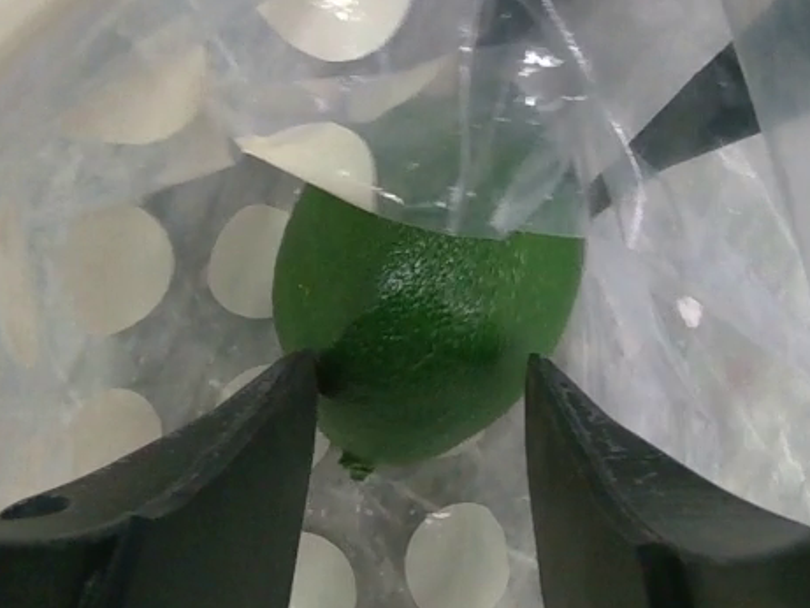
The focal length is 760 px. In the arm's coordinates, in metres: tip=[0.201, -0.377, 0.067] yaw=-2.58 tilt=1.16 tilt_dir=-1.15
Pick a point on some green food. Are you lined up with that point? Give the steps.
Green food: pixel (420, 308)
Where the gripper would land if lowered vertically: (422, 371)
Error right in the picture ≈ -0.001 m
Error up in the picture ≈ 0.011 m
Picture right, in the arm's axes = (cos(yaw), sin(yaw)) = (cos(-2.58), sin(-2.58)) = (-0.846, -0.533)
Picture up, in the arm's axes = (-sin(yaw), cos(yaw)) = (0.533, -0.846)
Move = error right × picture right + error up × picture up = -0.001 × (-0.846, -0.533) + 0.011 × (0.533, -0.846) = (0.007, -0.009) m
Goal = tip + move = (0.201, -0.377) + (0.007, -0.009) = (0.208, -0.386) m
Length of the move = √(0.007² + (-0.009)²) = 0.011 m
Lined up (within 0.02 m)? 0.011 < 0.02, so yes
